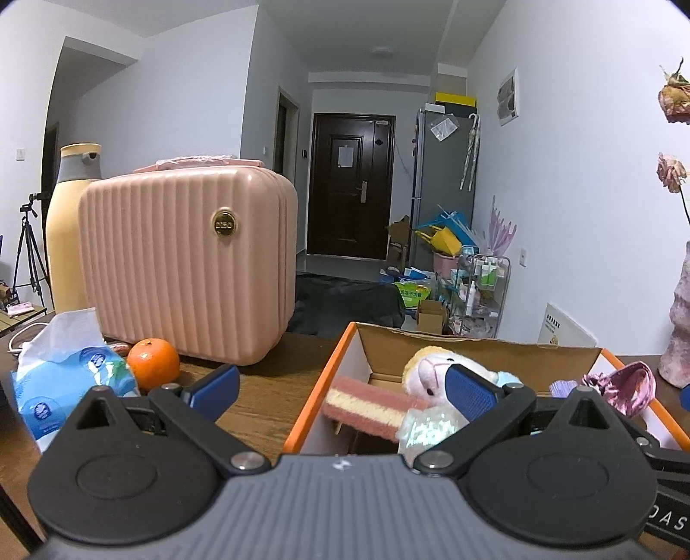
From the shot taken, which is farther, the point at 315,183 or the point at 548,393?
the point at 315,183

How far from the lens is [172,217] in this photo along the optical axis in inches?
12.48

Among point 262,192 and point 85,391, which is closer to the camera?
point 85,391

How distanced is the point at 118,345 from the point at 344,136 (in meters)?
4.584

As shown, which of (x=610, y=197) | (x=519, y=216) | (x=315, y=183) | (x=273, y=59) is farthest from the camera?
(x=315, y=183)

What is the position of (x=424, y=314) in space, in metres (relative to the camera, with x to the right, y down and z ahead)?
(0.520, 0.169, 2.028)

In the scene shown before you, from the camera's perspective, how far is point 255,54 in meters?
2.199

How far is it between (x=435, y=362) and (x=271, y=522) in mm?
193

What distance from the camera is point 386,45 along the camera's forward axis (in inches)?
112.64

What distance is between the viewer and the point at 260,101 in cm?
255.0

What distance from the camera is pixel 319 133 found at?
4.355m

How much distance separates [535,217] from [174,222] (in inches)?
66.20

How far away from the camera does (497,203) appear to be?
2.064 meters

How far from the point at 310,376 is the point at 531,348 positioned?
0.878 feet

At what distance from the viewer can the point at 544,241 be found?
53.21 inches

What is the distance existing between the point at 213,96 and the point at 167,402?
2.940 meters

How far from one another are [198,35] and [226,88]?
0.765 metres

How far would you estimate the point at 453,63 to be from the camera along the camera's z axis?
9.201ft

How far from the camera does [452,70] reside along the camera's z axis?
9.412ft

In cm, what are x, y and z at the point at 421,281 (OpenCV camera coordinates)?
(65.7, -5.4, 265.8)

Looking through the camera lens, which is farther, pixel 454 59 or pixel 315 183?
pixel 315 183

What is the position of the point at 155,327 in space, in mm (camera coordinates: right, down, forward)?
(-239, 51, 360)

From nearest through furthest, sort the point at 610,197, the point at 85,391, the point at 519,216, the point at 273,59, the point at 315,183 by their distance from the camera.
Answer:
the point at 85,391, the point at 610,197, the point at 519,216, the point at 273,59, the point at 315,183
